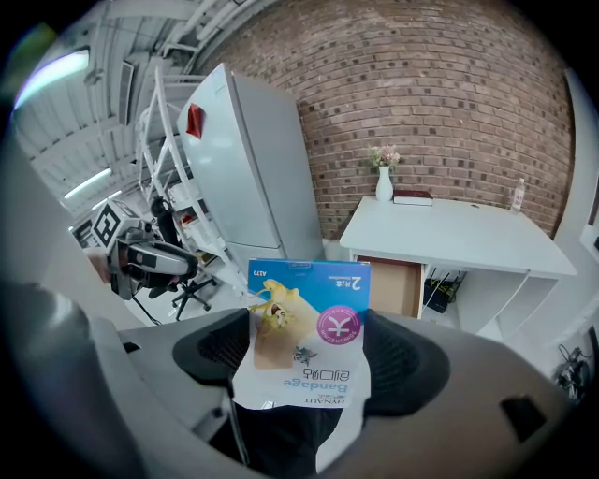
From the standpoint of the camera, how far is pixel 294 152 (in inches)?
31.39

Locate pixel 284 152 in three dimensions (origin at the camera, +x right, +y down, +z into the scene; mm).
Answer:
(-101, -478, 710)

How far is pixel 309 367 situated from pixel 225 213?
886 mm

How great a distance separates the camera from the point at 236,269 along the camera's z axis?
1120mm

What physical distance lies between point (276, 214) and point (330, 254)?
0.850 metres

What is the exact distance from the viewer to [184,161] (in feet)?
2.466

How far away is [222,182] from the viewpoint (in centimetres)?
64.9

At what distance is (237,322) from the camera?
0.075 m

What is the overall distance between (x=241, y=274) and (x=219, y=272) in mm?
635

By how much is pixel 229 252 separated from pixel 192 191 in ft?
1.707

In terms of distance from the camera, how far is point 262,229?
0.707 meters

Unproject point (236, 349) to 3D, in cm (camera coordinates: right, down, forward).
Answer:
(-4.0, 6.8, 6.9)

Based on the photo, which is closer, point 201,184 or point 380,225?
point 380,225

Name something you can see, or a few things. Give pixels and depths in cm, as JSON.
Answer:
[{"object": "bandage packet", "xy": [307, 327], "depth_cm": 8.8}]

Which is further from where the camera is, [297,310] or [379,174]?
[379,174]

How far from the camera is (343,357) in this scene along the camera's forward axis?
0.082 m

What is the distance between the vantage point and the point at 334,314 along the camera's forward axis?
8.7 cm

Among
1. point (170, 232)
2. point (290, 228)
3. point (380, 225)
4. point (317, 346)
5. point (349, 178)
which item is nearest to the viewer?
point (317, 346)
